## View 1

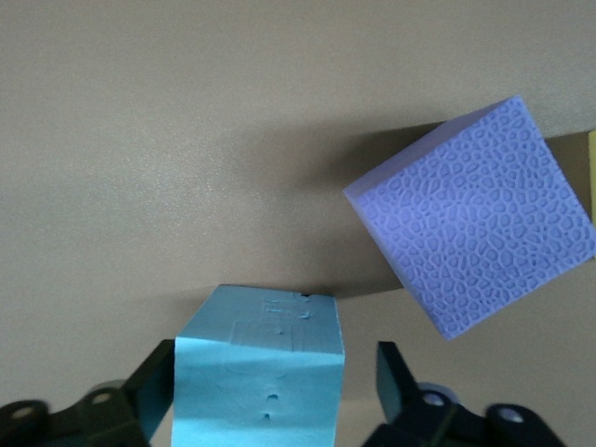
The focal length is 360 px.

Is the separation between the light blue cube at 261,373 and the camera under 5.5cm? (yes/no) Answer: no
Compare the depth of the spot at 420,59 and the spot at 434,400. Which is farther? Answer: the spot at 420,59
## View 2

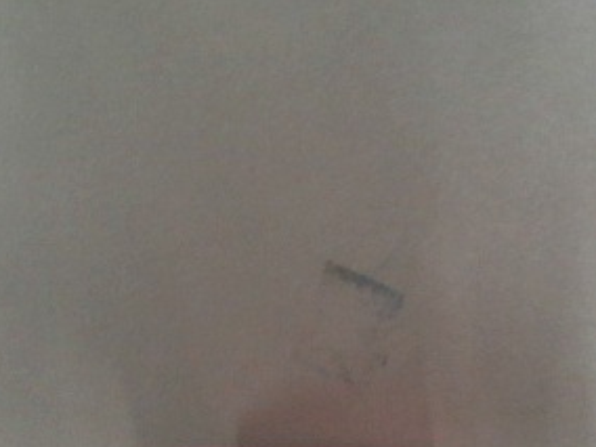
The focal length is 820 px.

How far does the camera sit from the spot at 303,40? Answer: 19.5cm
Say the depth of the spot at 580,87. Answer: 17.6cm
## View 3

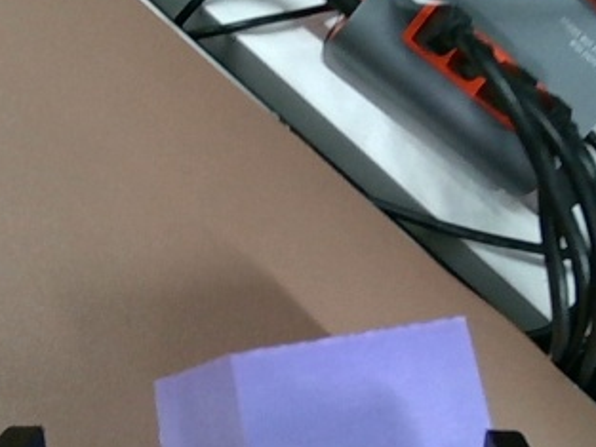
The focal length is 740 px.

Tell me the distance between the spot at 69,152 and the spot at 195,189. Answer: 3.7cm
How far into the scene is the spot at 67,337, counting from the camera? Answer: 19.4cm
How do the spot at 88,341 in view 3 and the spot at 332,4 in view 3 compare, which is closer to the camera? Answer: the spot at 88,341 in view 3
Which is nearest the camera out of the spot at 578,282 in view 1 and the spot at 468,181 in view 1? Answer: the spot at 468,181 in view 1
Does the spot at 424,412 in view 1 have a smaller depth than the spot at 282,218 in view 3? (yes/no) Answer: yes
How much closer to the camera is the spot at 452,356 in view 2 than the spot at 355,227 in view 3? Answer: 6.4cm
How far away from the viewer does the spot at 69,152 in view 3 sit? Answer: 20.7cm
